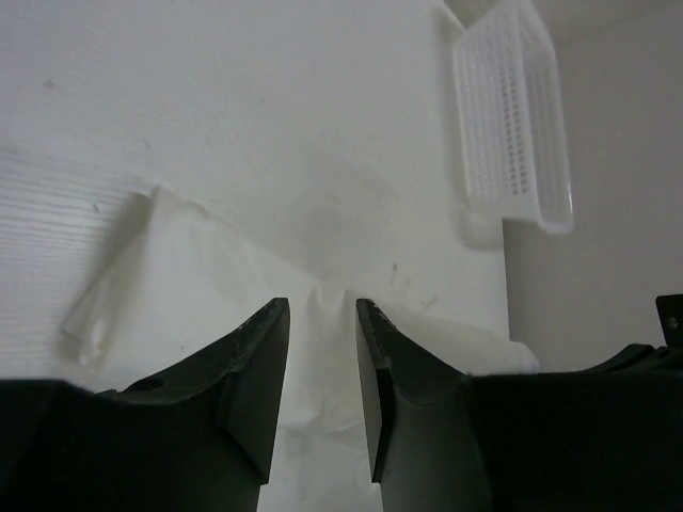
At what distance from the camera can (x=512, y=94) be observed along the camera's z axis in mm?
563

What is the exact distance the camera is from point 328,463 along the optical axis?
34.3cm

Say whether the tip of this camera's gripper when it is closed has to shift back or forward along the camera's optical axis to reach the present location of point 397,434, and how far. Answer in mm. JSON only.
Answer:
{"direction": "back", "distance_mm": 90}

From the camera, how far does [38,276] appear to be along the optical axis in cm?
19.9

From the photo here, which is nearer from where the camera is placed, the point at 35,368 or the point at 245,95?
the point at 35,368

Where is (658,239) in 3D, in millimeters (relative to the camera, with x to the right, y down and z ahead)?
(515, -36, 651)

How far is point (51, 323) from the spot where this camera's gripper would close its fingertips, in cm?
14.3

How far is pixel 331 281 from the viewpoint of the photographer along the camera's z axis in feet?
1.21

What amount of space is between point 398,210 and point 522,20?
1.362 ft

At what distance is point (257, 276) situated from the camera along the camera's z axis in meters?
0.30

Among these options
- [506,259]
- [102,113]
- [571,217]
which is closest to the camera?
[102,113]

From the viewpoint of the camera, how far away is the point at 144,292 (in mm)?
238

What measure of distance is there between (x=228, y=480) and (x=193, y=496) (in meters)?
0.01

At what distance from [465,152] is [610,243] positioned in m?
0.30

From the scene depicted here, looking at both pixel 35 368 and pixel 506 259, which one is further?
pixel 506 259

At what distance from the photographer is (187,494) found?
6.2 centimetres

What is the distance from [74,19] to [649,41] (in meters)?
0.84

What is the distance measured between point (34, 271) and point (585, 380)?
0.23 meters

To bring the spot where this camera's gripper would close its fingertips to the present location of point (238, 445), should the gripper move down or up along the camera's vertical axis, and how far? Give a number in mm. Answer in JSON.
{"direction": "down", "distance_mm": 19}

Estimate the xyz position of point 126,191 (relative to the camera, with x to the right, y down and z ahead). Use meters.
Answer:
(-0.118, -0.040, 0.235)

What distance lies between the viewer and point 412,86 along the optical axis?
523mm

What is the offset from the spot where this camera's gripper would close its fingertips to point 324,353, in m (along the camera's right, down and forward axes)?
(-0.003, 0.061, 0.203)

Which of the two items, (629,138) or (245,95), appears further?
(629,138)

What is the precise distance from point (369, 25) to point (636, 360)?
1.340 ft

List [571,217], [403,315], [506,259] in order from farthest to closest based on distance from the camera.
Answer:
[506,259] → [571,217] → [403,315]

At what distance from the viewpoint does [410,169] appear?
49.8 centimetres

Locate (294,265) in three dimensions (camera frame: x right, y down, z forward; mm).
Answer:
(-32, 2, 333)
